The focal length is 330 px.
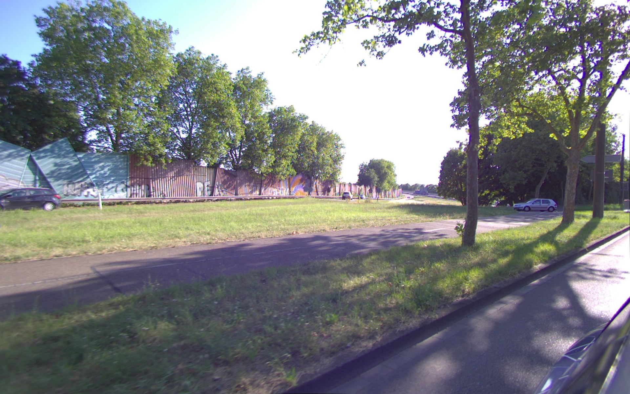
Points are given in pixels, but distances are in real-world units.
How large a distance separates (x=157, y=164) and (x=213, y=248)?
30.2 metres

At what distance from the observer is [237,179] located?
4787 centimetres

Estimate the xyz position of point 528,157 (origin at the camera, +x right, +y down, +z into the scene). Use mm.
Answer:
(28828, -4553, 43056)

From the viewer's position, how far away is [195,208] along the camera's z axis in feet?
78.2

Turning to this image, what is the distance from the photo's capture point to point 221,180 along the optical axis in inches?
1749

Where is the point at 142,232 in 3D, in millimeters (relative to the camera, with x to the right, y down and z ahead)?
(-5369, 1215, 10390)

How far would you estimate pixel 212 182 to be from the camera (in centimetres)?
4312

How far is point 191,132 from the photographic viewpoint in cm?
4027

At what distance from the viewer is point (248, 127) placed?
48.1 metres

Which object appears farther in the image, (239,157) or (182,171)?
(239,157)

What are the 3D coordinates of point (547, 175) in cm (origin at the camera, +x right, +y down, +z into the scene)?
(3325, -240, 4569)

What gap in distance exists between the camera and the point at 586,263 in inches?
280

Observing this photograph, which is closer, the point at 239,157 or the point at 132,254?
the point at 132,254

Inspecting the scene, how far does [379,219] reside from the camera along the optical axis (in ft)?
54.3

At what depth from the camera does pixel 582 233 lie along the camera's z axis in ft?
35.3

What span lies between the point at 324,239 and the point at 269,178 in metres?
47.1

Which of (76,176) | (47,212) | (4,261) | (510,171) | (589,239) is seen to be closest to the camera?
(4,261)

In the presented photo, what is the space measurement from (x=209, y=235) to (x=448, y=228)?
375 inches

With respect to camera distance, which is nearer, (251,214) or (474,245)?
(474,245)

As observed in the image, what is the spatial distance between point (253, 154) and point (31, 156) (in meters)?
32.6

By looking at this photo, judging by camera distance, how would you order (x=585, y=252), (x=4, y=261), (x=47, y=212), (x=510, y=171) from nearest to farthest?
(x=4, y=261) < (x=585, y=252) < (x=47, y=212) < (x=510, y=171)

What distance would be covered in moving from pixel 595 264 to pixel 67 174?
32.7m

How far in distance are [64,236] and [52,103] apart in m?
23.2
